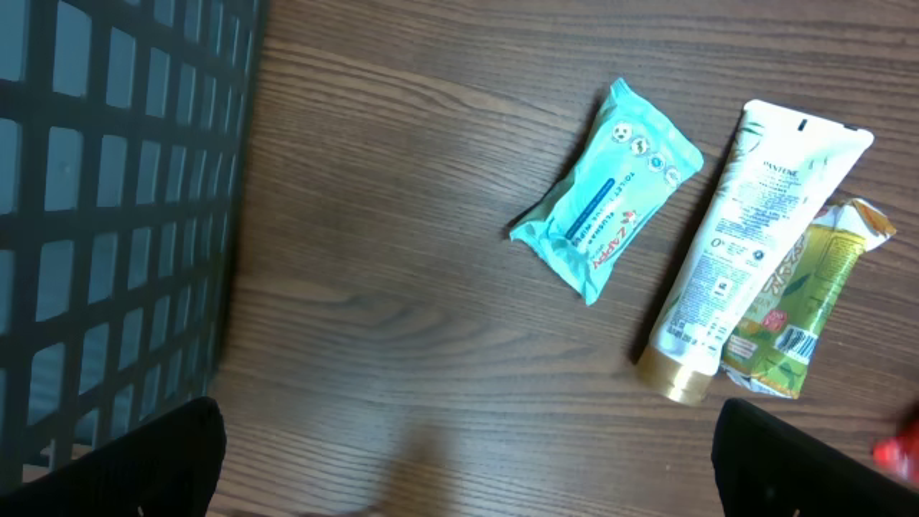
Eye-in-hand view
Operator: How far in front of the tool tip does the green tea packet at <770, 346> sit along the approach axis, ignoring sideways offset? Answer in cm.
Robot: 17.7 cm
Operator: displacement to the white tube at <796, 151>, fingertip origin, gripper axes
Answer in cm.
Robot: right: 22.4 cm, up: 0.2 cm, forward: 23.9 cm
Operator: Please say if the green tea packet at <770, 346> is on the left or right of the tool.
Robot: right
Operator: With respect to the gripper, is the teal wipes pack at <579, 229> located on the left or on the right?
Robot: right
Operator: What forward advance puts the fingertips level with the teal wipes pack? Answer in cm.
Robot: 21.7 cm
